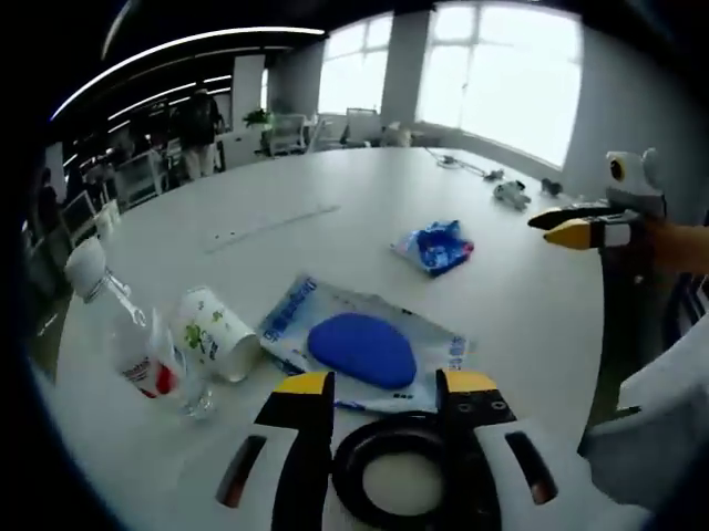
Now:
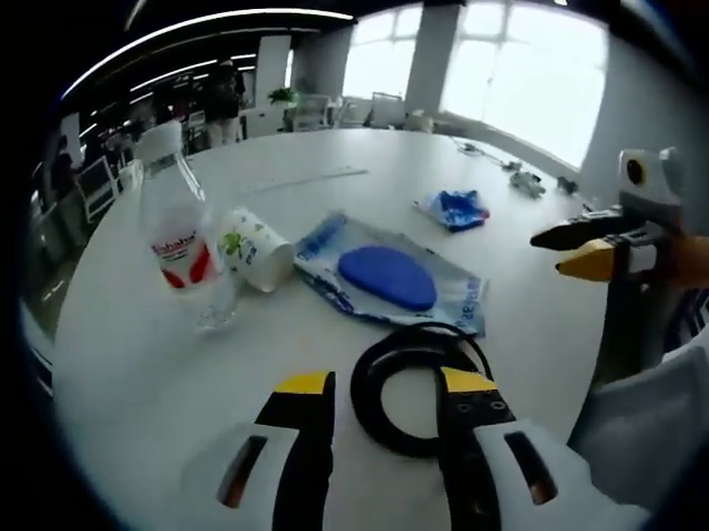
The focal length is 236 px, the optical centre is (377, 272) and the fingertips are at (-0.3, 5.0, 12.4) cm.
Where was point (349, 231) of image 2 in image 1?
[318, 298]
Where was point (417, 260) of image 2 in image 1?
[392, 325]
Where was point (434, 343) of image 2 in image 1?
[415, 426]
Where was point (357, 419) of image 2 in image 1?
[341, 502]
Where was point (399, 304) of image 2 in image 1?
[374, 385]
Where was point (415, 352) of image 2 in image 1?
[396, 436]
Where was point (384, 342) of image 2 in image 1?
[361, 430]
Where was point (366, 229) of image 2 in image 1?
[335, 293]
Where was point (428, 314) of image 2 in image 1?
[406, 393]
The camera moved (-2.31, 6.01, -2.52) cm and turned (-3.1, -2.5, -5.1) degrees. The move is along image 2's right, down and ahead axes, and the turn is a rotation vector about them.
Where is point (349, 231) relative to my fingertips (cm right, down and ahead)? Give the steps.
In image 1: (318, 298)
Lens distortion: small
With the camera's turn undone = (318, 298) rotated by (3.1, 2.5, 5.1) degrees = (328, 280)
Parallax in y = 280 - 231 = 49 px
Pixels from centre = 280 - 272 = 8 px
Depth = (focal length * move down - pixels from centre * move ahead) / parallax = (236 * 6.01 - 8 * (-2.52)) / 49 = (1418.36 - (-20.16)) / 49 = 1438.52 / 49 = 29.4 cm
Right of the camera = (x - centre x) * depth / focal length = (349 - 377) * 29.4 / 236 = -3.5 cm
Down from the camera = (y - centre y) * depth / focal length = (231 - 272) * 29.4 / 236 = -5.1 cm
Offset = (right, down, depth) - fingertips = (-3.5, -5.1, 29.4) - (-0.3, 5.0, 12.4) = (-3.2, -10.1, 17.0) cm
Between the fingers? no
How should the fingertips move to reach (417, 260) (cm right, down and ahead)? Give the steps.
In image 1: (392, 325)
Lens distortion: small
With the camera's turn undone = (392, 325) rotated by (3.1, 2.5, 5.1) degrees = (398, 313)
Parallax in y = 313 - 260 = 53 px
Pixels from centre = 313 - 272 = 41 px
Depth = (focal length * move down - pixels from centre * move ahead) / parallax = (236 * 6.01 - 41 * (-2.52)) / 53 = (1418.36 - (-103.32)) / 53 = 1521.68 / 53 = 28.7 cm
Right of the camera = (x - centre x) * depth / focal length = (417 - 377) * 28.7 / 236 = 4.9 cm
Down from the camera = (y - centre y) * depth / focal length = (260 - 272) * 28.7 / 236 = -1.5 cm
Offset = (right, down, depth) - fingertips = (4.9, -1.5, 28.7) - (-0.3, 5.0, 12.4) = (5.2, -6.5, 16.3) cm
Between the fingers? no
